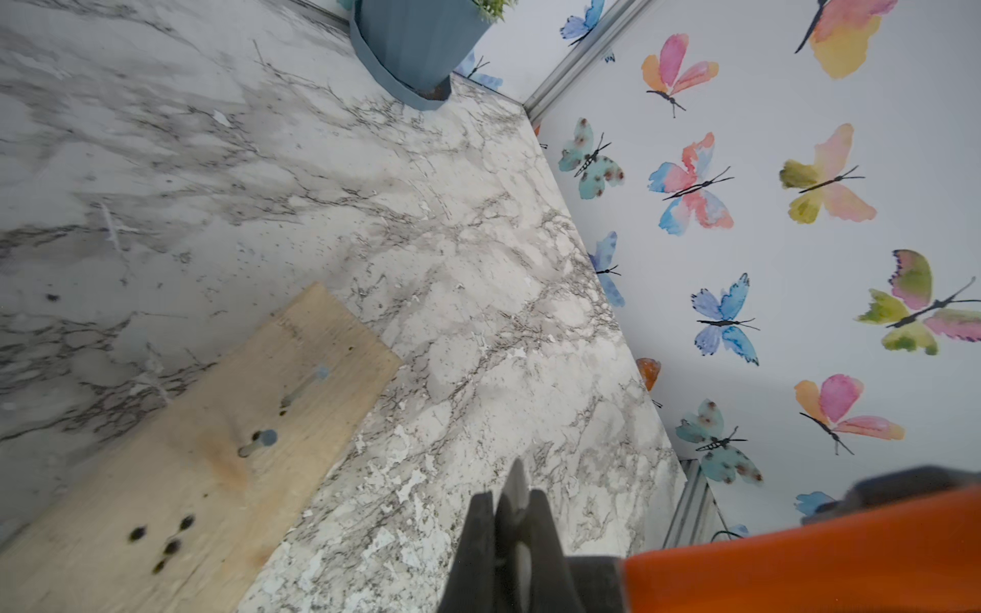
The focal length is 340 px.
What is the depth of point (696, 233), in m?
0.580
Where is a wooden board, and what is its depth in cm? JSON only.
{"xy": [185, 477], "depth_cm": 15.7}
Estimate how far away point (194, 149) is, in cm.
24.1
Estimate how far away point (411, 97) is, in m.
0.409
